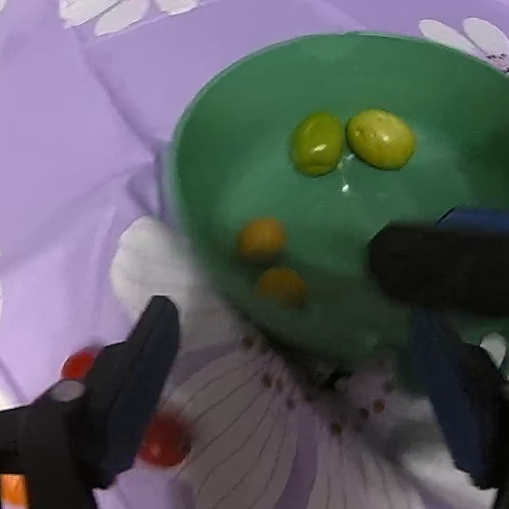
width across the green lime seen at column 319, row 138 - 3.4cm.
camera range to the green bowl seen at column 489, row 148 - 26.3cm.
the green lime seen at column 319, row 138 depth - 27.6cm.
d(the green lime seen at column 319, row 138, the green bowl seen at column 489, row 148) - 11.1cm.
